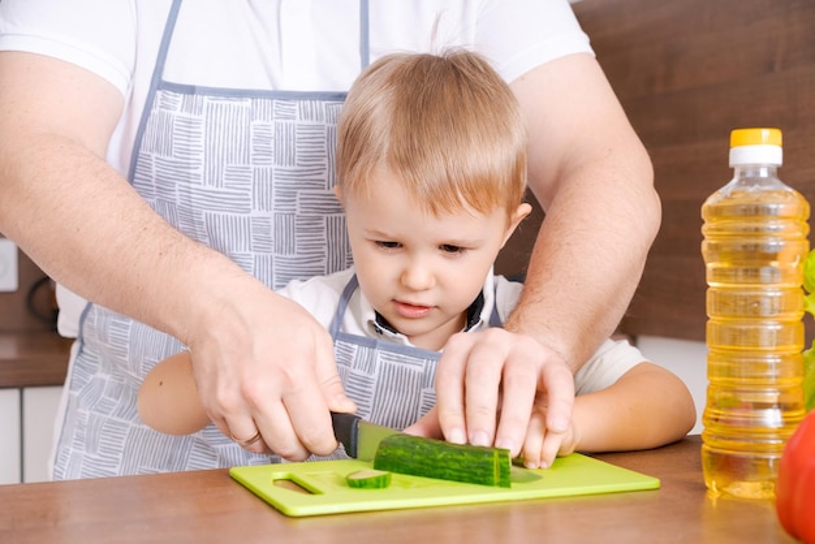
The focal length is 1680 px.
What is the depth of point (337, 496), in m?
1.313
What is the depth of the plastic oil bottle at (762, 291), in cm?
131.8
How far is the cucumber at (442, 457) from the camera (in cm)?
133.1
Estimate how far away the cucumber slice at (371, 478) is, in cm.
130.3
